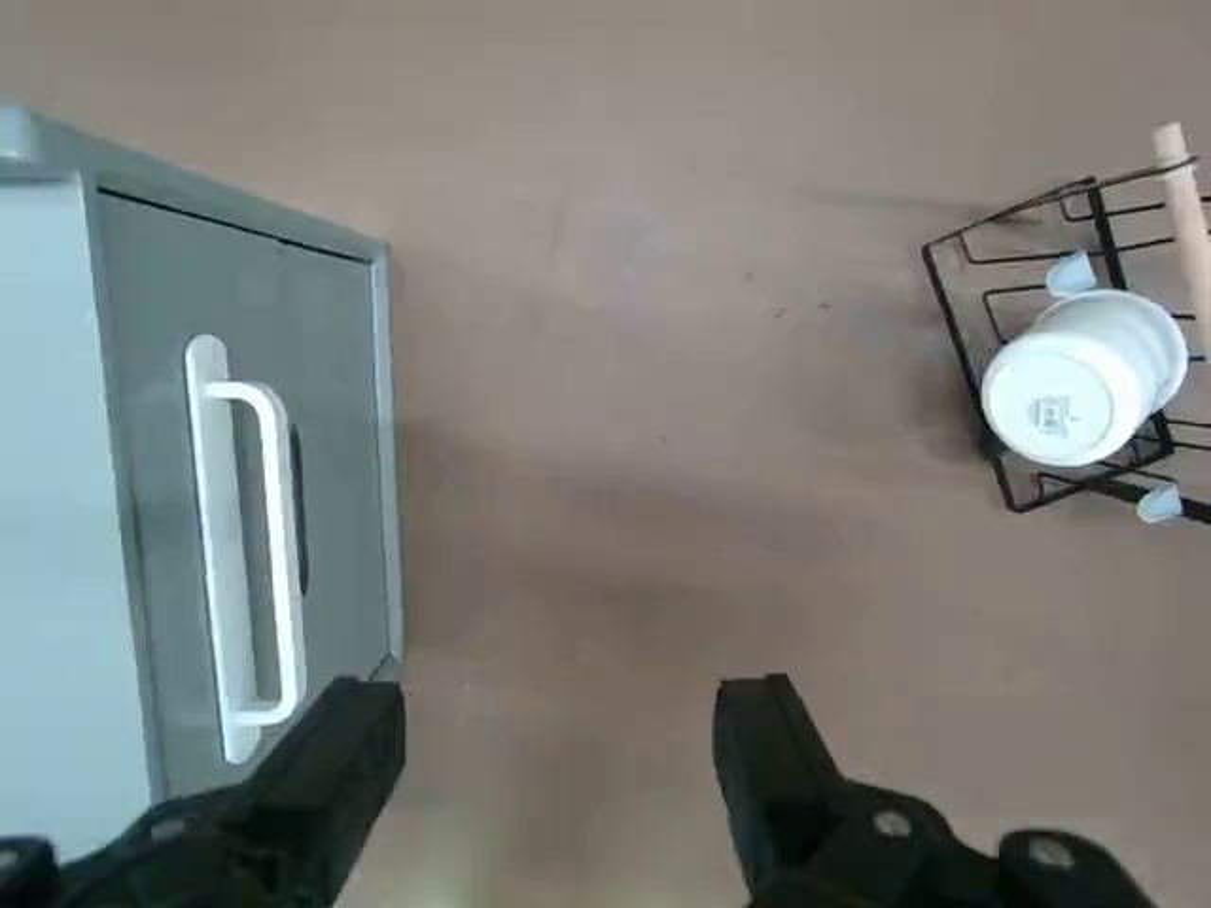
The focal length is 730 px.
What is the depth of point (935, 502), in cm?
59.0
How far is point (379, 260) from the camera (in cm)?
55.2
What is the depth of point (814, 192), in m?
0.550
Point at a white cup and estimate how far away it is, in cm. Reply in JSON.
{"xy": [1100, 360], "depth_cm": 41.1}
